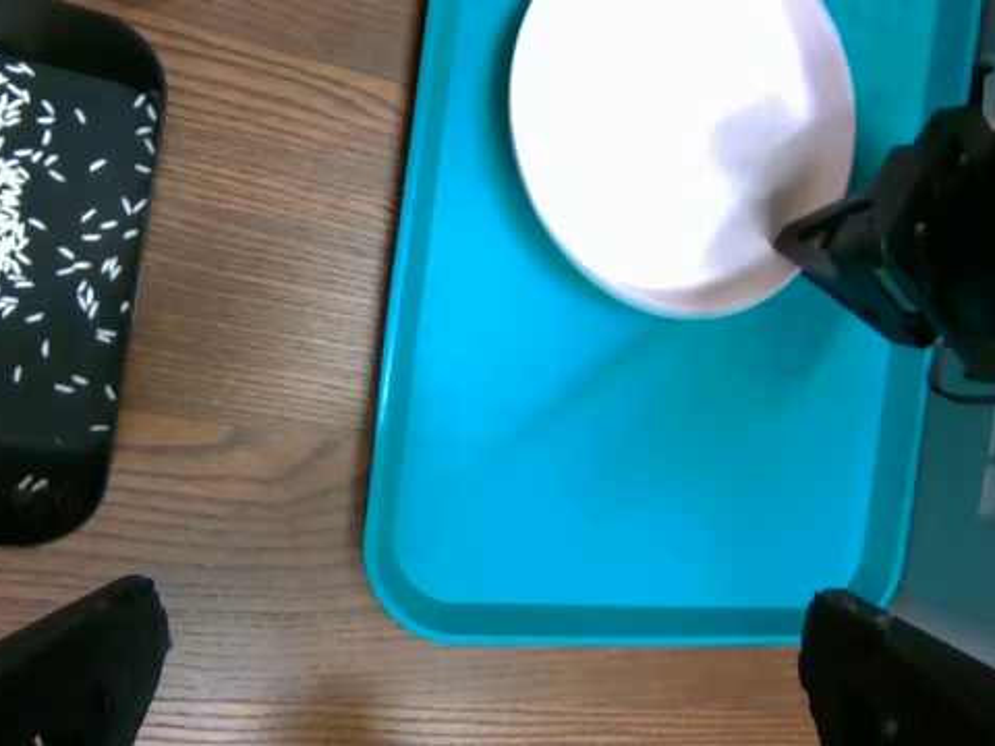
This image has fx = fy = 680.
1. How far must I push the gripper forward so the fingertips line up with the black tray @ <11, 425> in inches? Return JSON.
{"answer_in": 6.0}
2. On which side, left or right, of the fingers is the black tray @ <11, 425>? Return JSON.
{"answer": "left"}
